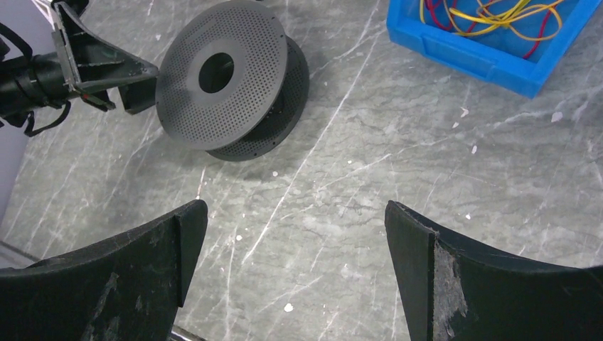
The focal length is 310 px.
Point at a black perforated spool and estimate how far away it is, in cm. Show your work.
Pixel: (273, 129)
Edges: (236, 160), (305, 60)
Size in the image = √((305 − 236)² + (160 − 60)²) = 121 px
Real size ≈ 16.1 cm
Depth = focal length × real size ÷ size in the image = 310 × 16.1 ÷ 121 = 41.2 cm
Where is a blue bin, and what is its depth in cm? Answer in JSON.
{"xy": [484, 56], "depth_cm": 26.9}
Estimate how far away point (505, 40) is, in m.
0.312
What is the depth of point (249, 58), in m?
0.362
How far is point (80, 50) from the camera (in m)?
0.348
